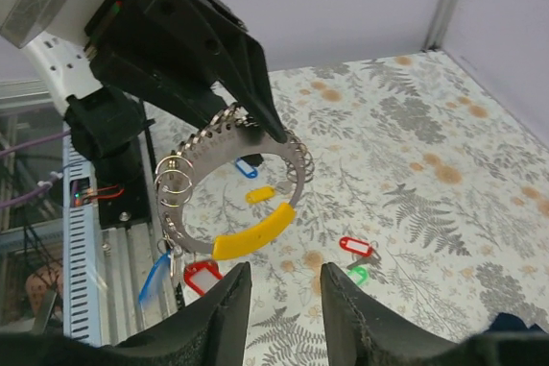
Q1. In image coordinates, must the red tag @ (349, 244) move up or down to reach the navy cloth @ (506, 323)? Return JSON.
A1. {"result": "down"}

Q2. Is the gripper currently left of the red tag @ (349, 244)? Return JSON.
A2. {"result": true}

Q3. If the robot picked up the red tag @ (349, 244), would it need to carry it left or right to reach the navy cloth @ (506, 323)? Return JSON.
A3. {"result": "right"}

